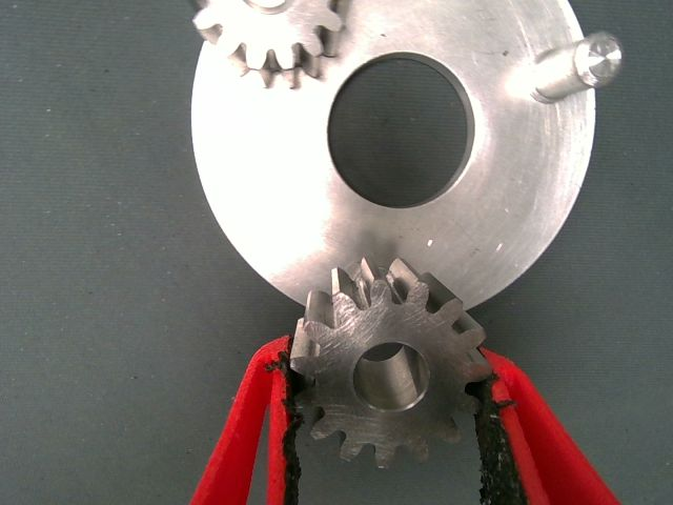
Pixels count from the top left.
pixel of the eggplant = Eggplant not found.
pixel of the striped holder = No striped holder visible.
sensor-to-shiny carrier disc at (262, 200) distance = 137 millimeters.
pixel of the silvery planetary gear = (388, 374)
